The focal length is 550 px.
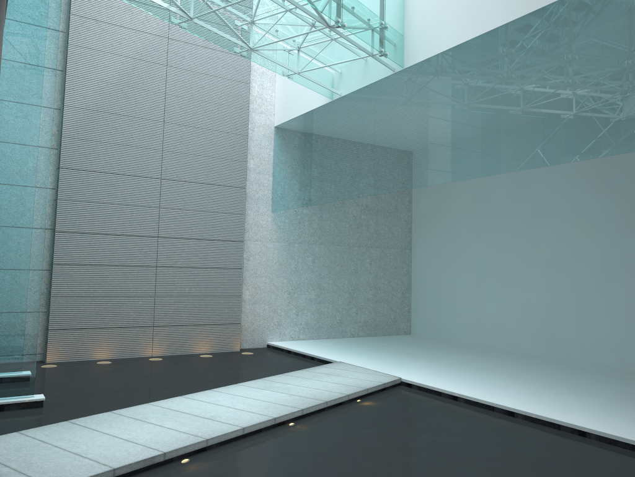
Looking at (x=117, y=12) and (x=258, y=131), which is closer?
(x=117, y=12)

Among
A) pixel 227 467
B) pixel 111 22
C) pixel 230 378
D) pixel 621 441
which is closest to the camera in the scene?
pixel 227 467

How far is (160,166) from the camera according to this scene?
587 centimetres

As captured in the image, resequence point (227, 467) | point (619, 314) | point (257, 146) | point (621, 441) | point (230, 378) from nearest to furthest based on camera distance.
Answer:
1. point (227, 467)
2. point (621, 441)
3. point (230, 378)
4. point (619, 314)
5. point (257, 146)

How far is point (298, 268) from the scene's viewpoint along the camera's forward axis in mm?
6922

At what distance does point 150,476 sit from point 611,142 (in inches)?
119

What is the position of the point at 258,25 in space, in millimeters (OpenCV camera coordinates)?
(-497, -1622, 4612)

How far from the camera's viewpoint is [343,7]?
4.05 m

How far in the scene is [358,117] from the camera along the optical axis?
536cm

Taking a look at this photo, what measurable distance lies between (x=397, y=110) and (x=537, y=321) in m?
3.01

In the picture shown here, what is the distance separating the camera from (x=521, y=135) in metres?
3.73

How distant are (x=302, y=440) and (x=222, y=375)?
193 cm

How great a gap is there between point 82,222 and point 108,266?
0.51m

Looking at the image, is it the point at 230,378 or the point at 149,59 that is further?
the point at 149,59

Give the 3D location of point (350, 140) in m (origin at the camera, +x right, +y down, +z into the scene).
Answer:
(0.32, -0.78, 5.45)

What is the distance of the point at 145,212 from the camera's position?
18.9 feet

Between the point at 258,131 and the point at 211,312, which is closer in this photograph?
the point at 211,312

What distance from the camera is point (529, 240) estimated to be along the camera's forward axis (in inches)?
247

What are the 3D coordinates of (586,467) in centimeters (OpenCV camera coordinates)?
(132, 121, 269)

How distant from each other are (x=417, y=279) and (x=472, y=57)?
421cm

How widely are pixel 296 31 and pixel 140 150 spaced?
2.14m

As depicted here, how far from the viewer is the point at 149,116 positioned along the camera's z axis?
586 cm

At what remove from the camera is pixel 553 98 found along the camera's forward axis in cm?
354
